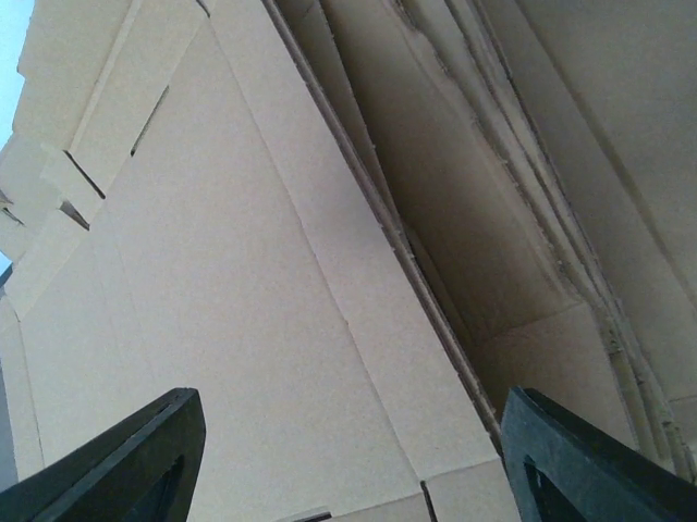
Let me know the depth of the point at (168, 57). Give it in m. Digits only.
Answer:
0.196
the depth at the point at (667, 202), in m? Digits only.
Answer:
0.134
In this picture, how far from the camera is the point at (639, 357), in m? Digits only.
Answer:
0.123
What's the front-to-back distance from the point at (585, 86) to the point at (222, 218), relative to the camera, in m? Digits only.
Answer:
0.029
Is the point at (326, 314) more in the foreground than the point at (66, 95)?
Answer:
Yes.
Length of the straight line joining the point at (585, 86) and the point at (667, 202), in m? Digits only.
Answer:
0.048
